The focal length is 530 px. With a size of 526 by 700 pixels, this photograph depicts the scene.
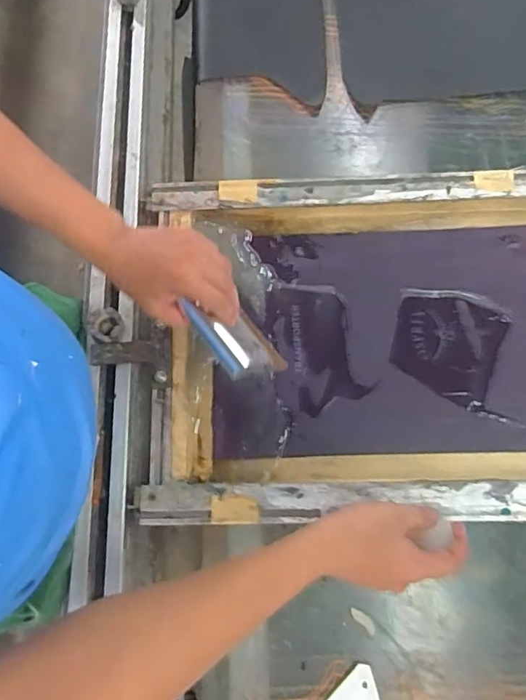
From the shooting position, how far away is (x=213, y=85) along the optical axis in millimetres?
719

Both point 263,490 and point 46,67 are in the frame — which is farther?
point 46,67

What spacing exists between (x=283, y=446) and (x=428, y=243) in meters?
0.297

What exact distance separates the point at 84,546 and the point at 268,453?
0.209 metres

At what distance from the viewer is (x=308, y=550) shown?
1.400 feet

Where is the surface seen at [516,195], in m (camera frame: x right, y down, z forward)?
(0.299, -0.185, 0.628)

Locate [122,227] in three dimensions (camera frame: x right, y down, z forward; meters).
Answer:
(-0.134, -0.119, 0.497)

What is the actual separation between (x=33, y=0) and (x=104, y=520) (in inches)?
68.13

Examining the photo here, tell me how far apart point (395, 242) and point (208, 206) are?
232mm

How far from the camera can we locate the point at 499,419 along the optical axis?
584mm

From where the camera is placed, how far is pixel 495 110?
0.744 metres

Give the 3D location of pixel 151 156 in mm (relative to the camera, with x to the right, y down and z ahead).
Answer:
(-150, -262, 694)

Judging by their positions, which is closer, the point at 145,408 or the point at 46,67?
the point at 145,408

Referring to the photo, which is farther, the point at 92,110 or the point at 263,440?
the point at 92,110

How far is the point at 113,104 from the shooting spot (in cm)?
66.5

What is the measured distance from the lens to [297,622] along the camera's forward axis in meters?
0.558

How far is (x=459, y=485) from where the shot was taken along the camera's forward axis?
0.548 m

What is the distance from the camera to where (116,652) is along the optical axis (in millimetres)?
335

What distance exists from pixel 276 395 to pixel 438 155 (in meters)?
0.411

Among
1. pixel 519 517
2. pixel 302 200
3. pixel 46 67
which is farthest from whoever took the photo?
pixel 46 67

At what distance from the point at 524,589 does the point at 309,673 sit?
0.236 m

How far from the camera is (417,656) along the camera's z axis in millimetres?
563

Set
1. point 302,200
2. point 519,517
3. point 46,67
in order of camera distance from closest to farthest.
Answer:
point 519,517 → point 302,200 → point 46,67
